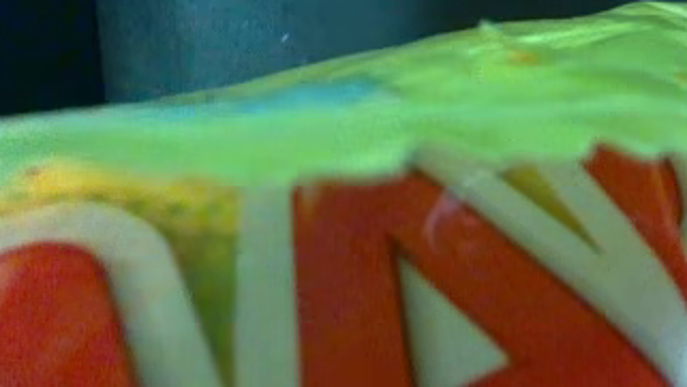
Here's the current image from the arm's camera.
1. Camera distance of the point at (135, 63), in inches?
7.3 in.
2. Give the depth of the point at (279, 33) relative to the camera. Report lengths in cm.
17.8 cm.
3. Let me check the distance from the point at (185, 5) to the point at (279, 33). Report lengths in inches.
1.0 in.
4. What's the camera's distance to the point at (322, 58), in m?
0.177 m.
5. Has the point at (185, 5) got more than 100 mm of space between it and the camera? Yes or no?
Yes.
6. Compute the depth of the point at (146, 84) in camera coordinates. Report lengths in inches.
7.3 in.
